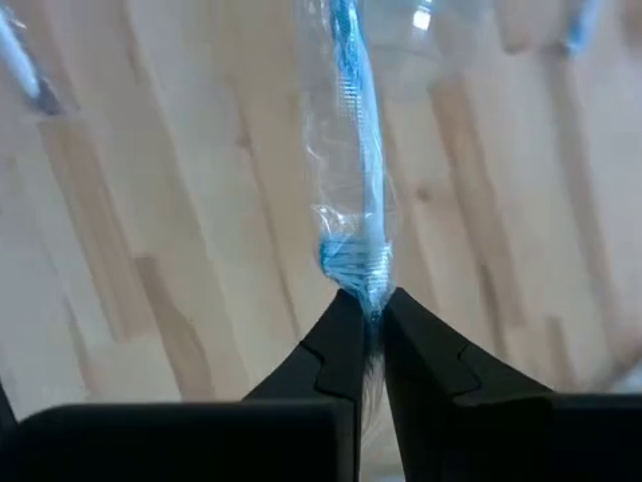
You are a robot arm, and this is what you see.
Q: How far back from the lens is pixel (x=175, y=42)? Report lengths in cm. Format: JSON
A: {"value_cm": 25.9}
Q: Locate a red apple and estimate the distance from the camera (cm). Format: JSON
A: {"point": null, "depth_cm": null}
